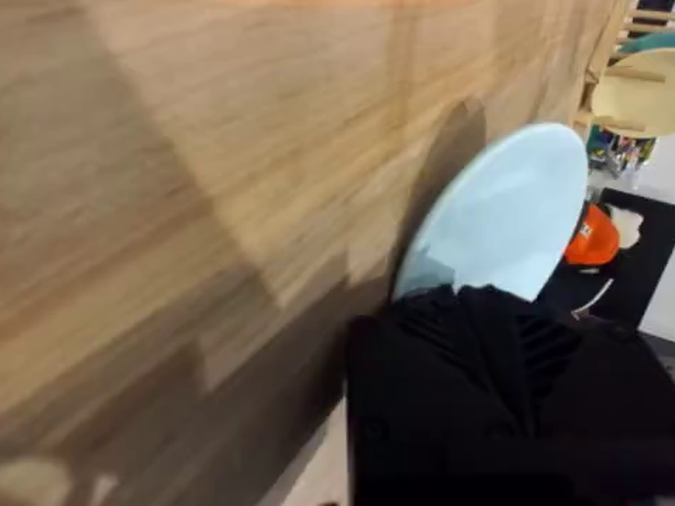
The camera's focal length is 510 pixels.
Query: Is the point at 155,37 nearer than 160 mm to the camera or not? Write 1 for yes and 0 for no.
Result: 1
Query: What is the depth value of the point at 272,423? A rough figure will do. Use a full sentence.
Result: Seen from the camera, the point at 272,423 lies at a depth of 132 mm.
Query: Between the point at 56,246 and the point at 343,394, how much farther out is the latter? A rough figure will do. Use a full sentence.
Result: The point at 343,394 is more remote from the camera than the point at 56,246 by 109 mm.
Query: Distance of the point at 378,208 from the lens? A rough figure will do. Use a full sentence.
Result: From where the picture was taken, the point at 378,208 is about 151 mm away.
